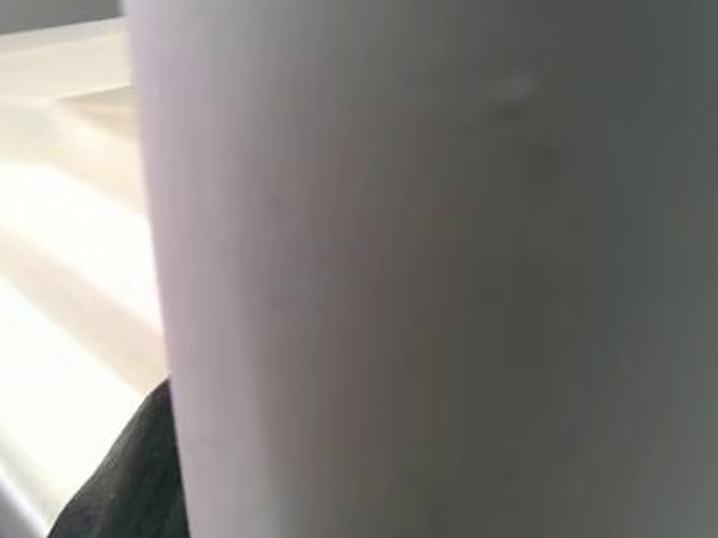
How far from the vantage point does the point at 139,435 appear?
2.55 inches

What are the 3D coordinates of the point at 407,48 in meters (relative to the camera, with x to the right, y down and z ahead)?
(0.003, -0.013, 0.044)

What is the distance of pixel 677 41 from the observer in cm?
4.3

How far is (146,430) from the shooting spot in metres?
0.07

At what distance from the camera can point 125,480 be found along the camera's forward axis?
61mm

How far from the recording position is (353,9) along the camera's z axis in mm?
45

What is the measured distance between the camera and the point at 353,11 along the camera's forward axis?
4.5cm

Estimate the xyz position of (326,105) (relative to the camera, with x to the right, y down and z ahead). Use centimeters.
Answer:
(-0.2, -1.0, 4.7)

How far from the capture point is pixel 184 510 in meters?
0.06

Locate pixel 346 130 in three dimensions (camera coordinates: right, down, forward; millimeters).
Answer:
(-1, -9, 47)

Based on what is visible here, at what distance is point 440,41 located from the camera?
4.3 centimetres

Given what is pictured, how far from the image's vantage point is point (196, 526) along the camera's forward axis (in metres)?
0.06
